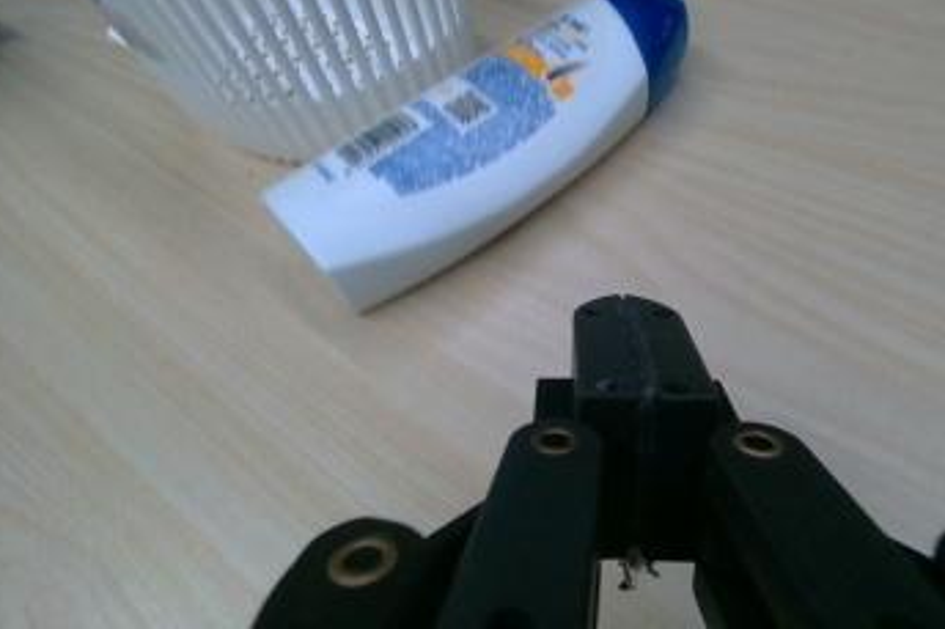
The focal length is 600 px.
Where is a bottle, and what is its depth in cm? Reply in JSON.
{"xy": [399, 201], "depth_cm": 18.3}
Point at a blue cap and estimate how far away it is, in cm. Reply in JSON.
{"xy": [655, 15], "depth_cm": 22.3}
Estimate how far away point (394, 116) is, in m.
0.200
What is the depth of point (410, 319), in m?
0.196
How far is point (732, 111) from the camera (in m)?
0.237
